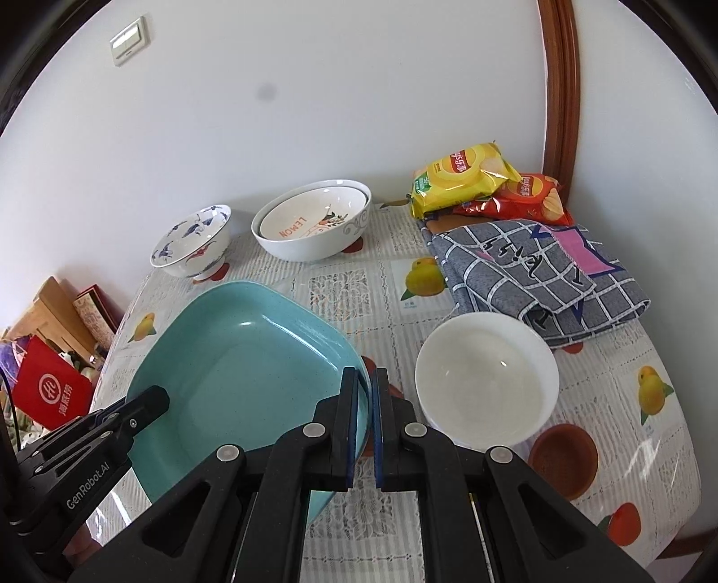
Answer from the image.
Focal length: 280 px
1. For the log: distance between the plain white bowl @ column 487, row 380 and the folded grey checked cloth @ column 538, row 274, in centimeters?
15.6 cm
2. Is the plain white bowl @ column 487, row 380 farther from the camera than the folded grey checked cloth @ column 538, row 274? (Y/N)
N
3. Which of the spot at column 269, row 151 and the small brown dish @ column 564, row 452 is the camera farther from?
The spot at column 269, row 151
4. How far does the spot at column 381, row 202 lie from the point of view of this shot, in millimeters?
541 mm
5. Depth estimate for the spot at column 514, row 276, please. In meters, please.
0.288 m
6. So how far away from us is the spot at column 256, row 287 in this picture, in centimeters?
15.5 cm
